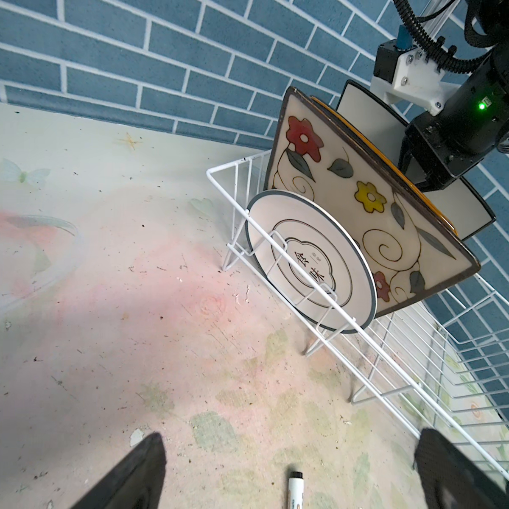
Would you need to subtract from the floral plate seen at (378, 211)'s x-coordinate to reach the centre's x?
yes
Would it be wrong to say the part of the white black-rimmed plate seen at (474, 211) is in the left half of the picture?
yes
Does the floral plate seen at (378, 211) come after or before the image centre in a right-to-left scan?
before
